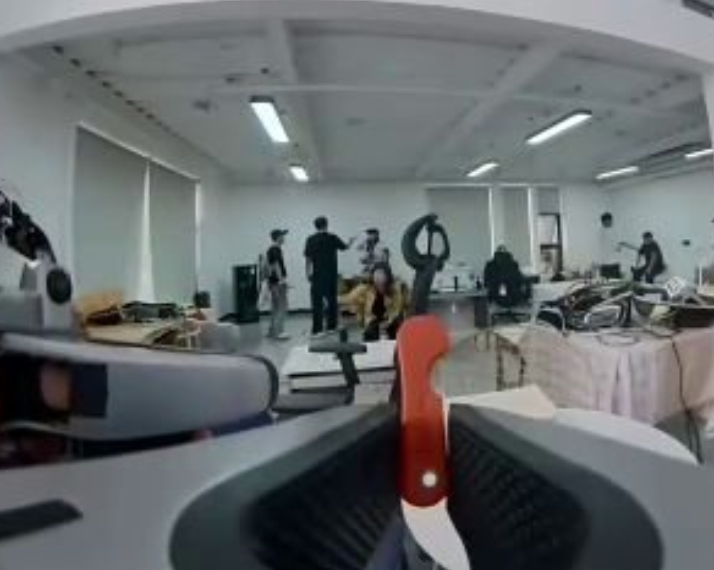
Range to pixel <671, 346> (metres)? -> 1.006 metres
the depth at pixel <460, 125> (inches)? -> 157.8 inches
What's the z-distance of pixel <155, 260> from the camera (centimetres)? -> 488.6 centimetres
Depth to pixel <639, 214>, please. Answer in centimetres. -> 454.4 centimetres
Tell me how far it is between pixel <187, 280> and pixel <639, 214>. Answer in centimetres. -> 719.6 centimetres
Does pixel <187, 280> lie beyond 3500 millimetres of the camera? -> yes
